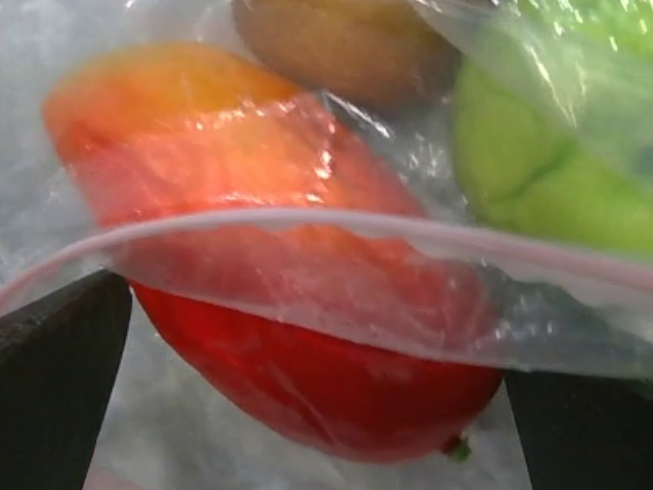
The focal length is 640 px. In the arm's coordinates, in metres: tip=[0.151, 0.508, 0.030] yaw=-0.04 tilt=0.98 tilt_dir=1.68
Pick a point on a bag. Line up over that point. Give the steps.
Bag: at (413, 106)
Spot straight below the gripper: (307, 285)
Offset right in the image ≈ 0.024 m
Offset up in the image ≈ 0.041 m
Image right, in the arm's axes = (cos(yaw), sin(yaw)) = (cos(-0.04), sin(-0.04)) = (0.999, -0.040)
Image up, in the arm's axes = (-sin(yaw), cos(yaw)) = (0.040, 0.999)
Move = offset right * image right + offset up * image up = 0.024 * (0.999, -0.040) + 0.041 * (0.040, 0.999) = (0.026, 0.040) m
Goal = tip + move = (0.151, 0.508) + (0.026, 0.040) = (0.177, 0.548) m
Distance to move = sqrt(0.026^2 + 0.040^2) = 0.048 m
Already lined up (within 0.02 m)? 0.048 >= 0.02, so no
